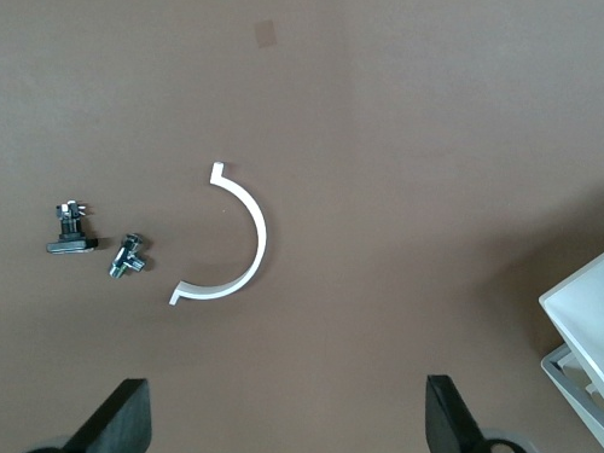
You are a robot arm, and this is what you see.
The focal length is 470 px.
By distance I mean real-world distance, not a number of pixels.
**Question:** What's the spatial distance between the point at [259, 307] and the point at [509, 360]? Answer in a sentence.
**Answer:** distance from the point at [259, 307] to the point at [509, 360] is roughly 35.1 centimeters

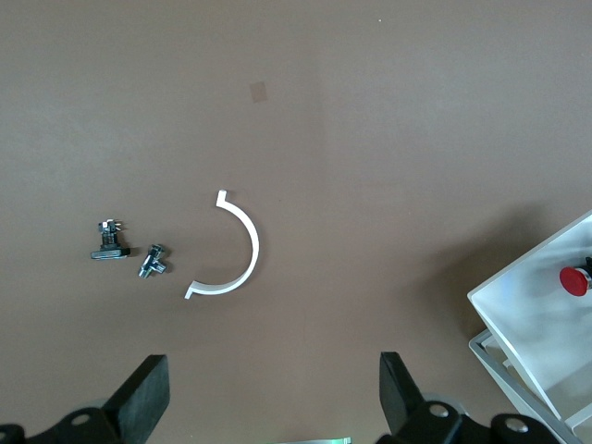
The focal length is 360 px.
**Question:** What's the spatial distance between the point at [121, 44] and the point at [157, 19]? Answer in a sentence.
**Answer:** distance from the point at [121, 44] to the point at [157, 19] is roughly 6.8 centimeters

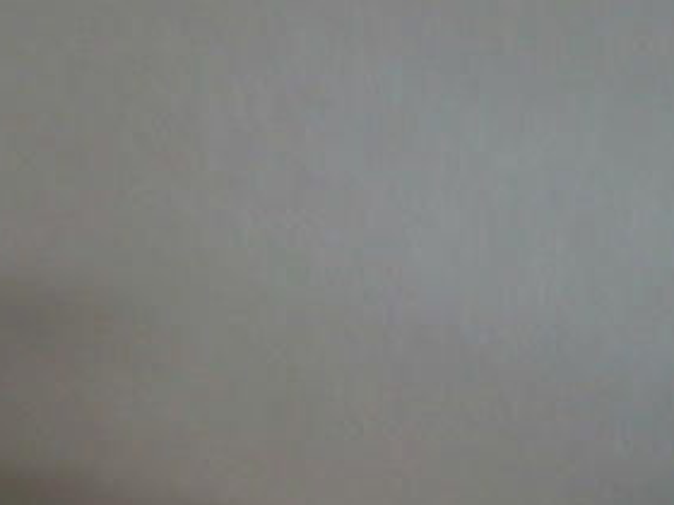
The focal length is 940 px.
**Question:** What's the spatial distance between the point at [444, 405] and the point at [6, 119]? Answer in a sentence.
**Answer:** distance from the point at [444, 405] to the point at [6, 119] is roughly 16.8 centimeters

